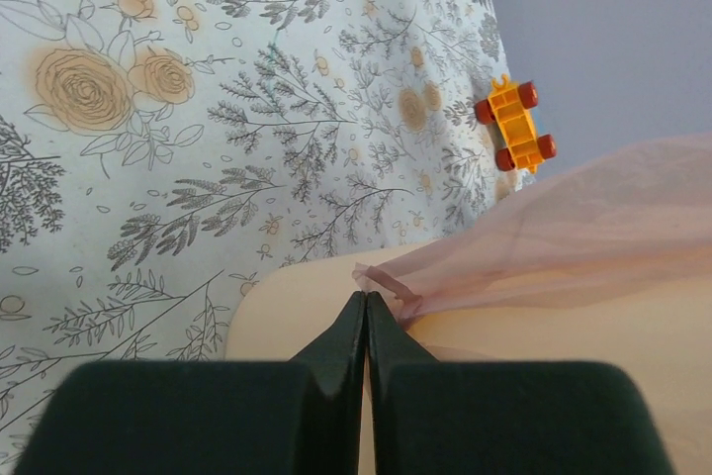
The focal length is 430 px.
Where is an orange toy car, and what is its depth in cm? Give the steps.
Position in the image: (516, 125)
Edges: (499, 83), (530, 172)
Size in pixels = √((530 - 499)² + (172 - 83)²) = 94 px
Real size ≈ 11.0 cm
Distance = focal length · real size / size in pixels = 430 · 11.0 / 94 = 50.3 cm
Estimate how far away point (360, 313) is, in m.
0.122
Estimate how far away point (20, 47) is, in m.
0.180
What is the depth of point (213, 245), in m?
0.237
